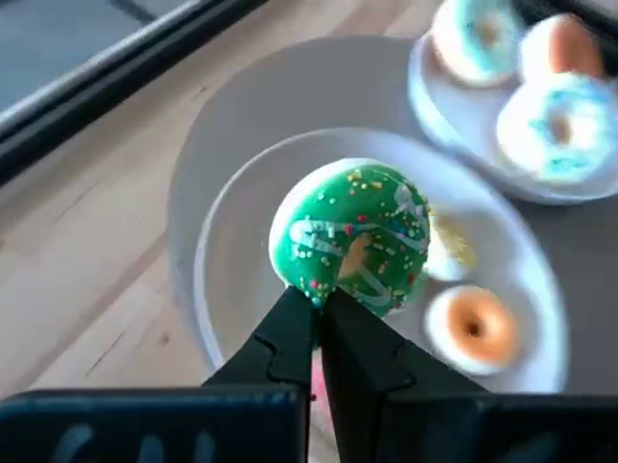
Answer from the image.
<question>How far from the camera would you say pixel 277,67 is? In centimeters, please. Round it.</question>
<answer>33</answer>
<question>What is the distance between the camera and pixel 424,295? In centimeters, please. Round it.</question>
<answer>25</answer>
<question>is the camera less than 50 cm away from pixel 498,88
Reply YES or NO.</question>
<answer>YES</answer>
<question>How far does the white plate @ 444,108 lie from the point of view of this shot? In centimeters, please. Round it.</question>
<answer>34</answer>
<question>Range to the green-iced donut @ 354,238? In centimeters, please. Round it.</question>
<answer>10</answer>
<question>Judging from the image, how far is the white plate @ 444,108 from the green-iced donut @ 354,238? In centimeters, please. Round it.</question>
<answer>27</answer>
